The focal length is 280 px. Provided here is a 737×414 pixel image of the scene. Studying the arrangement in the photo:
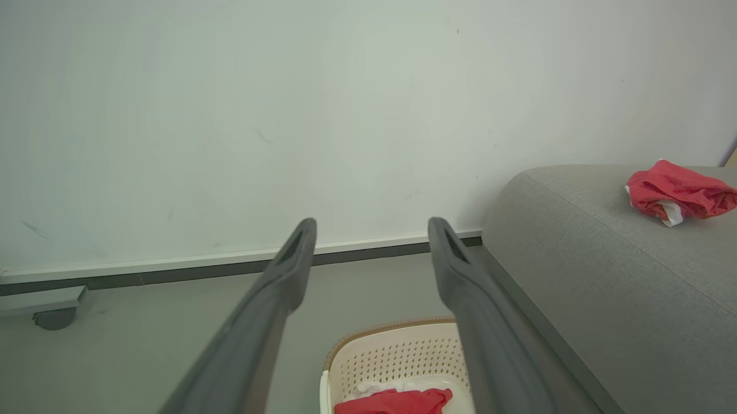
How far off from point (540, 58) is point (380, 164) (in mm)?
439

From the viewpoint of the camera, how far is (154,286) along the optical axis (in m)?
0.627

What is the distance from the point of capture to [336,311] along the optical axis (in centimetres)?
63.6

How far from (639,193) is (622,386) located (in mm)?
313

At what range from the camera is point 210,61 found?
46.2 cm

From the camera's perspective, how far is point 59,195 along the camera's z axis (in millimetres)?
490

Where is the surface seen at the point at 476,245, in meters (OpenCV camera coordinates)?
(0.325, 0.076, 0.847)

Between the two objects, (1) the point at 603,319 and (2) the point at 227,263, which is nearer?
(1) the point at 603,319

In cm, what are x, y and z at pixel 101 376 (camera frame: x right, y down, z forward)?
(-46.4, 27.2, 45.9)

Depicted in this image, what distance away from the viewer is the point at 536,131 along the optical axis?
0.730m

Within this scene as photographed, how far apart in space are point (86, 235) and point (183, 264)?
0.613 ft

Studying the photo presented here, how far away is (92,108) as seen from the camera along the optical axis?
445 millimetres

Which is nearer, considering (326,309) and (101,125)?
(101,125)

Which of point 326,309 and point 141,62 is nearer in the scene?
point 141,62

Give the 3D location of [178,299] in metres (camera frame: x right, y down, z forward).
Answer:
(-0.421, 0.176, 0.610)

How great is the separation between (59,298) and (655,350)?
3.277 ft

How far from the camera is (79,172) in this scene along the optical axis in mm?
482

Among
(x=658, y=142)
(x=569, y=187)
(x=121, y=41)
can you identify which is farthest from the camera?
(x=658, y=142)

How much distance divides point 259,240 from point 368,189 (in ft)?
0.936

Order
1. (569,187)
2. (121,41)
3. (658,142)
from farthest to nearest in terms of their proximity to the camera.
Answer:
(658,142)
(569,187)
(121,41)

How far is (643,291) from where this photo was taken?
40.1cm

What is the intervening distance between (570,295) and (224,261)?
0.722 m

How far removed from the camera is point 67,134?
1.477 ft
